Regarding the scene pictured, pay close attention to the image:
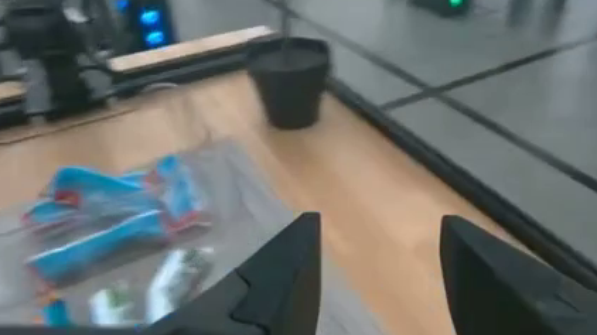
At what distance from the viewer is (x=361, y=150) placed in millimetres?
589

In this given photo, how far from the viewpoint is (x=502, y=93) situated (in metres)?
2.266

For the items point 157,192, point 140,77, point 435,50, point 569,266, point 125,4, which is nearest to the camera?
point 569,266

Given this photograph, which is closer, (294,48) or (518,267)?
(518,267)

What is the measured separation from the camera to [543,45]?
273.2cm

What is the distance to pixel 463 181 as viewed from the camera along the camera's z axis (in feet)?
1.601

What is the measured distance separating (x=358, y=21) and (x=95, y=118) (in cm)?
284.9

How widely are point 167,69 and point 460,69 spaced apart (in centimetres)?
209.7

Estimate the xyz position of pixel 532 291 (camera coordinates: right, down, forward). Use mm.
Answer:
(34, 18, 63)

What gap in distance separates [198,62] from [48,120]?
25.4cm

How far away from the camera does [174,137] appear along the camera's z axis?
0.648 meters

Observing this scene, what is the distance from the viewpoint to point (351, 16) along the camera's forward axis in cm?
340.1

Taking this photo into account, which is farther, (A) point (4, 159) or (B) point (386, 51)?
(B) point (386, 51)

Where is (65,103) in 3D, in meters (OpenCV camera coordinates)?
(-0.352, -0.097, 0.719)

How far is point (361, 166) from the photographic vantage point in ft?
1.847

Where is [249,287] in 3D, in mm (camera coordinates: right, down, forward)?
(-7, 18, 67)

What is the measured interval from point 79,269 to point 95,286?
28 mm

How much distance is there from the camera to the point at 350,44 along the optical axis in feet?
9.601

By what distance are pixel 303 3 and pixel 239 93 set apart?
3209 millimetres

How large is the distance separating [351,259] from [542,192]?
57.48 inches

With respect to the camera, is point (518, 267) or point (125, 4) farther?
point (125, 4)

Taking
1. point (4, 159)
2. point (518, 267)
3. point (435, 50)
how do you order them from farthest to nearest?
point (435, 50)
point (4, 159)
point (518, 267)

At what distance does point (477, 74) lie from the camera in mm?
2463
